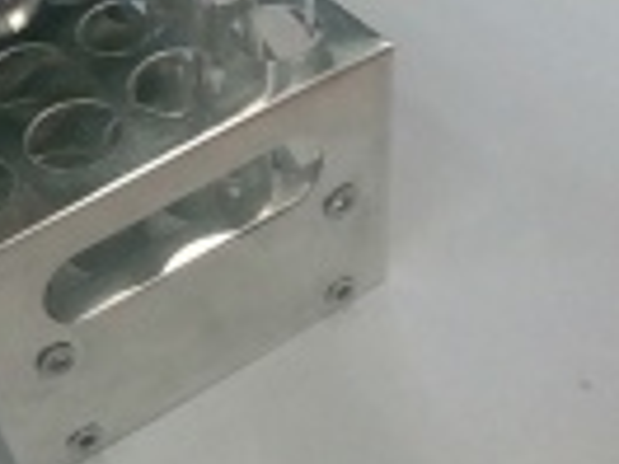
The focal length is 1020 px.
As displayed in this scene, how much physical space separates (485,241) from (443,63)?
0.230 feet

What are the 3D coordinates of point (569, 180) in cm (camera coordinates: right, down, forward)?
(6.5, -1.3, 27.8)

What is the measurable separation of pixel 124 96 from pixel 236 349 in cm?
6.9

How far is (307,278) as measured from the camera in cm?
23.7

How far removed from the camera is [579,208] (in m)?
0.272

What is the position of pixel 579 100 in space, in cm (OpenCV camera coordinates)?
(7.2, -3.6, 29.8)

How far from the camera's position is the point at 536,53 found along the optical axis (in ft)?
1.027

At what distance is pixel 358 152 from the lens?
220 millimetres

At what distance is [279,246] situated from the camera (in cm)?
22.2

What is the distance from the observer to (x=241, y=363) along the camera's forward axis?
24.1 centimetres

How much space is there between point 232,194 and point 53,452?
0.070 m

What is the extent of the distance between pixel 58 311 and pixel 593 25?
7.65 inches

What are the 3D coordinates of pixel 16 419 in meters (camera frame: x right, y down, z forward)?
(-0.061, 0.039, 0.205)

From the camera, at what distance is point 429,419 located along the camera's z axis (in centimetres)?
23.3

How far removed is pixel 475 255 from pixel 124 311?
0.098 m

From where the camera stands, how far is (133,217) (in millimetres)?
190

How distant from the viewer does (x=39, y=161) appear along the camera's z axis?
0.616 feet
